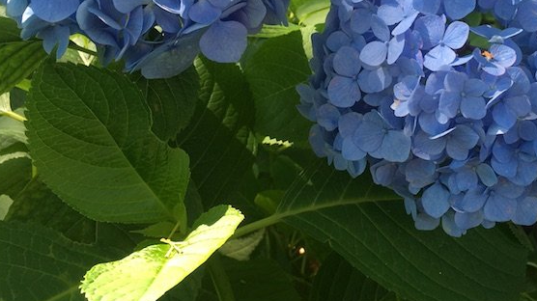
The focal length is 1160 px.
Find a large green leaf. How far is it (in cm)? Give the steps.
Position in the image: (404, 245)
Edges: (286, 193), (516, 293)
Size in the image = sqrt((516 - 286)^2 + (293 - 193)^2) = 251 px
Physical size: about 14.0 cm
Distance from the camera = focal length * physical size / size in the image = 1160 * 14.0 / 251 = 64.7 cm
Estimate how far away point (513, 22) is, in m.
0.619
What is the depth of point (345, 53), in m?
0.593
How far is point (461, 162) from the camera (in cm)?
58.8
